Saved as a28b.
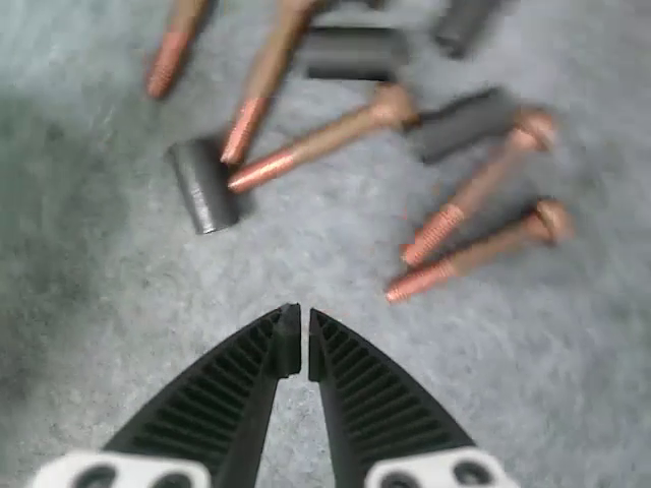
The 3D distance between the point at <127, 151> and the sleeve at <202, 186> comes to 0.039 m.
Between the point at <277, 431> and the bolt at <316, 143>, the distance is 0.128 m.
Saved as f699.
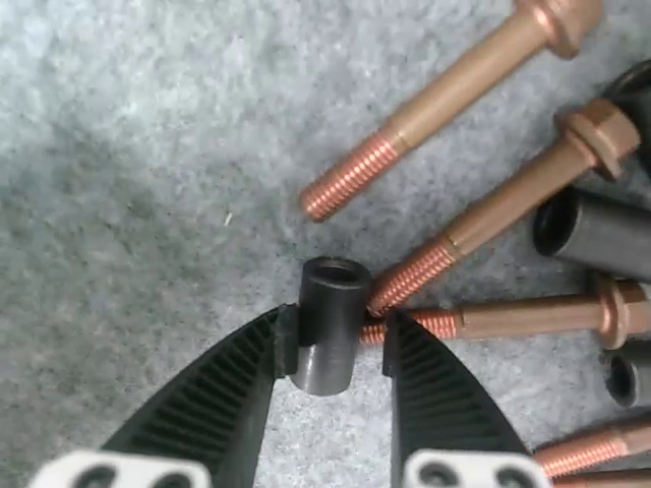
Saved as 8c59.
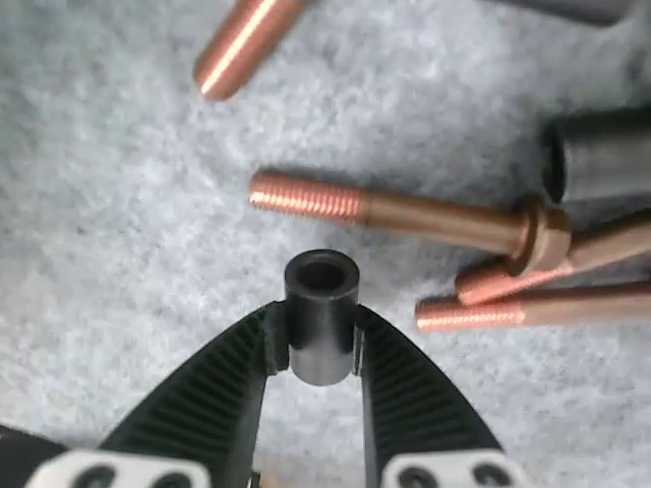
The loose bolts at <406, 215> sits 0.110 m from the camera.
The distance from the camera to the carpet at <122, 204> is 0.125 m.
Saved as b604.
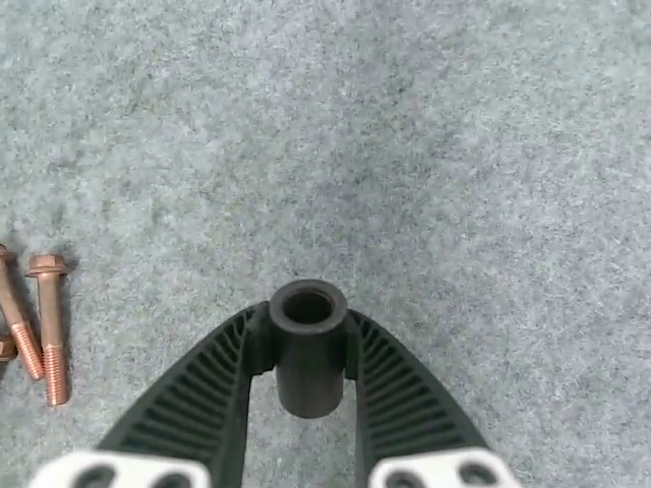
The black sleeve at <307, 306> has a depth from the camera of 0.130 m.
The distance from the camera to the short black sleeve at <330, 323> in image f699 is 0.114 m.
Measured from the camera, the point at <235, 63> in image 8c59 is 0.091 m away.
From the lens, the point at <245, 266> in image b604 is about 0.237 m away.
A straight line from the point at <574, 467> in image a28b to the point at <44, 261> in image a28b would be 0.249 m long.
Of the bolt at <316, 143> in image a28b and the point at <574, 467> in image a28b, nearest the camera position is the bolt at <316, 143> in image a28b.
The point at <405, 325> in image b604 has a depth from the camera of 0.222 m.
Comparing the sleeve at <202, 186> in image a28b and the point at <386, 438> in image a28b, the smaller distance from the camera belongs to the point at <386, 438> in image a28b.
